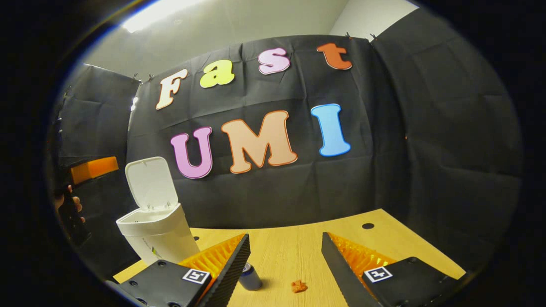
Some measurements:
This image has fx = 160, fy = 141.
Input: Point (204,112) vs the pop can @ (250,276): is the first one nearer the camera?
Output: No.
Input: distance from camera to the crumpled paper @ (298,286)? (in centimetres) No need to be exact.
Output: Its depth is about 32 cm.
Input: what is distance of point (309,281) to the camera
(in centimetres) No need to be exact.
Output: The depth is 34 cm.
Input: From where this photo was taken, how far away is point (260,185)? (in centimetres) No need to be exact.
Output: Maybe 90 cm.
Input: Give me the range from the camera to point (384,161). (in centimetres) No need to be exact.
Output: Point (384,161) sits about 84 cm away.
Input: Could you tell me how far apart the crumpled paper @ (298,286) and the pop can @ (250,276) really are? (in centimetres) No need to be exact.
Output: Just about 15 cm.
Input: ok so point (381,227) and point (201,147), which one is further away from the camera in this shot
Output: Point (201,147) is the farther one.
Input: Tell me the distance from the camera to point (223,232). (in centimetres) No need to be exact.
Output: Its depth is about 83 cm.
